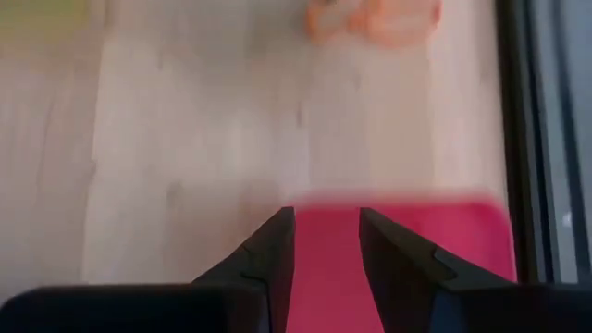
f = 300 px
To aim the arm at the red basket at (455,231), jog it 91 millimetres to the right and 50 millimetres down.
